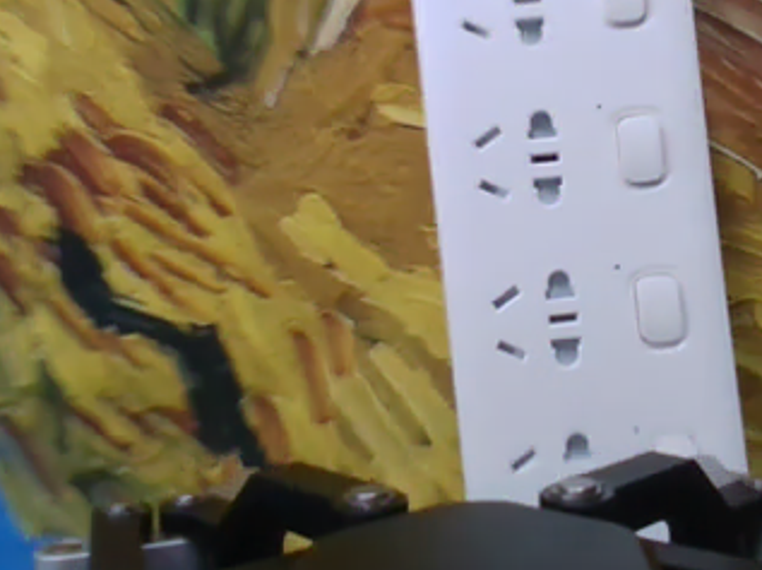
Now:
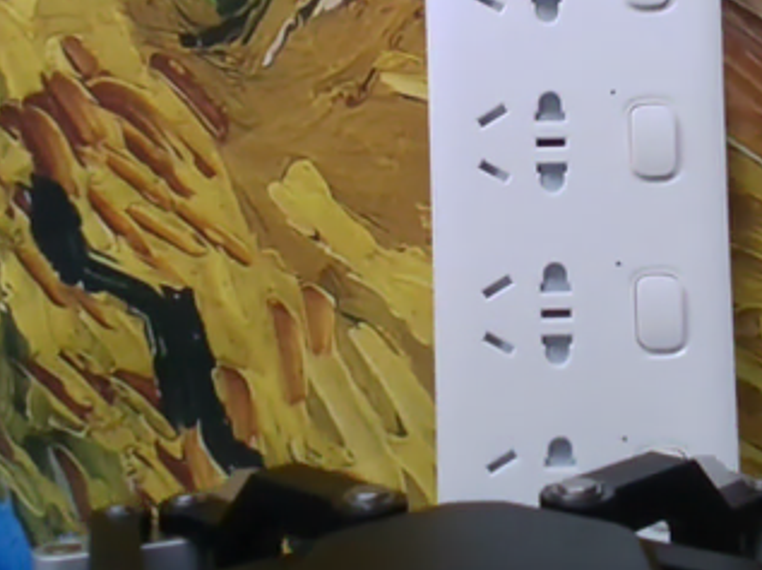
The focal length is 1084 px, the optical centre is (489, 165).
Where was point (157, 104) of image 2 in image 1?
[169, 151]
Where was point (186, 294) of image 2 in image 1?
[211, 330]
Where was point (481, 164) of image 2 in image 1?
[481, 184]
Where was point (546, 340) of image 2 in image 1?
[556, 344]
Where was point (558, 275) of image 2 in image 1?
[562, 282]
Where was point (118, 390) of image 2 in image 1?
[157, 425]
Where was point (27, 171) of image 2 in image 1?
[51, 225]
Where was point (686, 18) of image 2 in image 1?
[662, 31]
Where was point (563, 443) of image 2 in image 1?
[580, 439]
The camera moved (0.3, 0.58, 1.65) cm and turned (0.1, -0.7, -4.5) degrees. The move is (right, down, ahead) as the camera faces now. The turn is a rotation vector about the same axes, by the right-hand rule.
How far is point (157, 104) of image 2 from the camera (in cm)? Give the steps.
In image 1: (169, 151)
Lens distortion: small
Without the rotation = (169, 151) rotated by (-0.1, 0.7, 4.5) degrees = (185, 128)
Parallax in x = 185 - 157 = 28 px
Pixels from centre = 185 - 489 = -304 px
Depth = (focal length · move right - pixels from centre · move ahead) / parallax = (1084 · 0.3 - (-304) · 1.65) / 28 = (325.2 - (-501.6)) / 28 = 826.8 / 28 = 29.5 cm
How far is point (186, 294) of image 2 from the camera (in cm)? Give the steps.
In image 1: (211, 330)
Lens distortion: small
Without the rotation = (211, 330) rotated by (-0.1, 0.7, 4.5) degrees = (213, 310)
Parallax in x = 213 - 186 = 27 px
Pixels from centre = 213 - 489 = -276 px
Depth = (focal length · move right - pixels from centre · move ahead) / parallax = (1084 · 0.3 - (-276) · 1.65) / 27 = (325.2 - (-455.4)) / 27 = 780.6 / 27 = 28.9 cm
